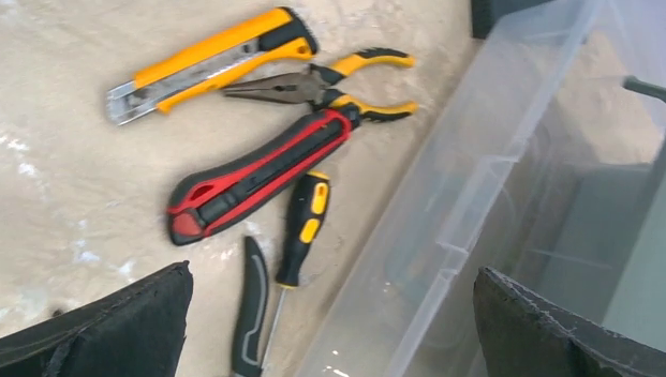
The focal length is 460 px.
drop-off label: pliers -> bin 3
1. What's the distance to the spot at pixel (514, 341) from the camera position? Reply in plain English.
Close to 10.8 centimeters.
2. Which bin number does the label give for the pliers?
The pliers go in bin 3.
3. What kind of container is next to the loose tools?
a clear plastic bin
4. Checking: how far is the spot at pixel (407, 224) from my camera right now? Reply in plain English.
I'd say 38.5 centimeters.
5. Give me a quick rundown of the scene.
Several hand tools, including cutters, pliers and a screwdriver, are lying on a mottled beige surface. A translucent plastic bin sits to their right. Dark gripper fingers show at the bottom corners.
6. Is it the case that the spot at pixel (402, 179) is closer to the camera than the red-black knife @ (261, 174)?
No
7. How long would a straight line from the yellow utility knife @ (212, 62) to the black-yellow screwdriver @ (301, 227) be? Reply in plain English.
Straight line: 12.1 centimeters.
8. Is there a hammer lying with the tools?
no, no hammer in view
